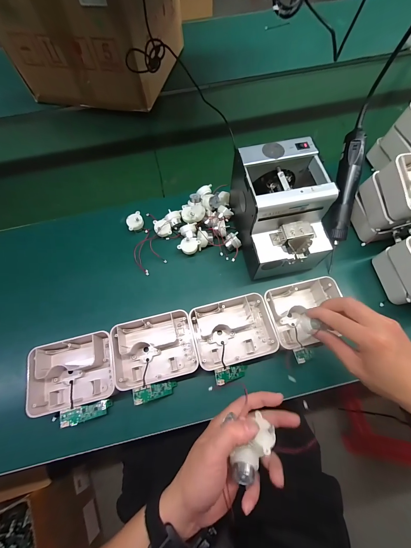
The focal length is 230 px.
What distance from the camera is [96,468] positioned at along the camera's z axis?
36.16 inches

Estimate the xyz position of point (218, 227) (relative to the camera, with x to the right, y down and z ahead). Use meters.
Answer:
(0.025, -0.092, 0.454)

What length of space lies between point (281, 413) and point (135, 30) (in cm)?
76.0

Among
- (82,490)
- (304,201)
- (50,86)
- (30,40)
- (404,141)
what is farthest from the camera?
(82,490)

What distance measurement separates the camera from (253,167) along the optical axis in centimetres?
36.1

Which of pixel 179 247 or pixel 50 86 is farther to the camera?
pixel 50 86

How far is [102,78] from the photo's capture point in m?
0.582

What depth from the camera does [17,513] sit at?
0.784 metres

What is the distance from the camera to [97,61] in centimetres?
54.9

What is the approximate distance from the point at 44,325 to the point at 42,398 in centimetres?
64.9

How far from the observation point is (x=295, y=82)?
741 mm

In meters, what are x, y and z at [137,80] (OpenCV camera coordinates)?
(-0.166, -0.474, 0.568)

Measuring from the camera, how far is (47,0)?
0.468 meters

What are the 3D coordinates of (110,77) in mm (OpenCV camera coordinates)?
(-238, -488, 576)

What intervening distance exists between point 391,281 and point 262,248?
0.237 m

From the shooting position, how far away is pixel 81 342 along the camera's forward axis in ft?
1.299

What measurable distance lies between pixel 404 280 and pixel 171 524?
17.91 inches

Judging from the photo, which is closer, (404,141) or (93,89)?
(404,141)

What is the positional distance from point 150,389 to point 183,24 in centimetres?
105.4

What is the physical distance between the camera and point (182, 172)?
57.3 centimetres

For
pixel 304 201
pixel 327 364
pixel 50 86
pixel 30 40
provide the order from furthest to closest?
pixel 50 86
pixel 30 40
pixel 327 364
pixel 304 201

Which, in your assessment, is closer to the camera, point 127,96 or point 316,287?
point 316,287

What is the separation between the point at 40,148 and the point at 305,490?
112.8cm
